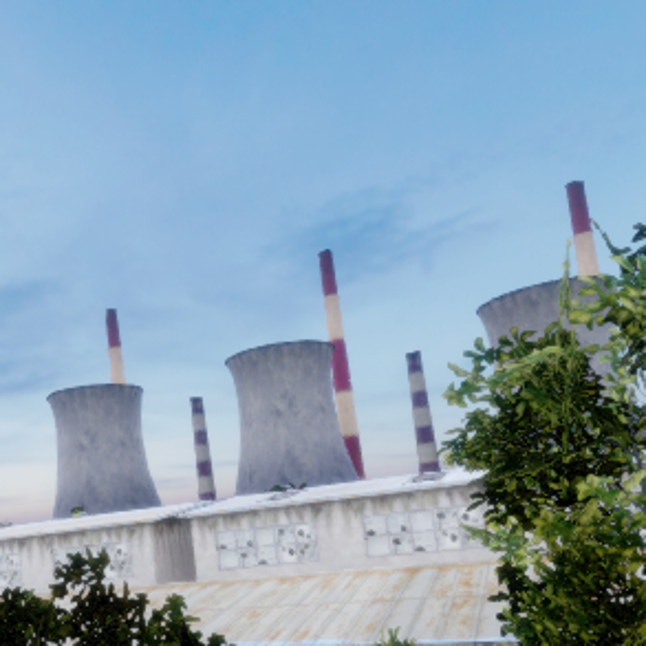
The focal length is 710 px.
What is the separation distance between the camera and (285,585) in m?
17.5

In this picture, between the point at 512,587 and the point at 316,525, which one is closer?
the point at 512,587

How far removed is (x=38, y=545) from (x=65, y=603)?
23.2 meters

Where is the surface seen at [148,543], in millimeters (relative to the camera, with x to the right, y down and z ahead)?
(-9737, 12653, 37187)

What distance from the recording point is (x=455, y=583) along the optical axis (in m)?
15.7

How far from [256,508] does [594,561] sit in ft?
99.7

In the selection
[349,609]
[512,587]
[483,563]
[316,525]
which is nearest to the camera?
[512,587]

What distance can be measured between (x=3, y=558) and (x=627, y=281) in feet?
165

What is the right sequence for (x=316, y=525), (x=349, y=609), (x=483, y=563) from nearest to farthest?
(x=349, y=609), (x=483, y=563), (x=316, y=525)

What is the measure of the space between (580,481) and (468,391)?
141 centimetres

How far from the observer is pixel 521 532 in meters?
8.08

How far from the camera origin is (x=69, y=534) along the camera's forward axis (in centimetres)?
3863

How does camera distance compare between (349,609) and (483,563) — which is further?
(483,563)

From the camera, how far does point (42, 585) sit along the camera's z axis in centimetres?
3835

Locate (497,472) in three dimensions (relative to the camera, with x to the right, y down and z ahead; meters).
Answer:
(1.67, 1.58, 7.24)

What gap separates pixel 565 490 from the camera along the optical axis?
7459 mm

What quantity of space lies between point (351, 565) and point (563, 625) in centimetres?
2917

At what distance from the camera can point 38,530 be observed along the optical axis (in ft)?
132

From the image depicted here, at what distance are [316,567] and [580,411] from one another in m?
30.0

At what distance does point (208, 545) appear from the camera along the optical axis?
36268 millimetres

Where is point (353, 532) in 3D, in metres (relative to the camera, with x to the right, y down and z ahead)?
(1.50, 10.73, 34.53)

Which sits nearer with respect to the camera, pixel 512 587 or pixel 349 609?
pixel 512 587

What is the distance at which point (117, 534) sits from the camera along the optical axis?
1489 inches
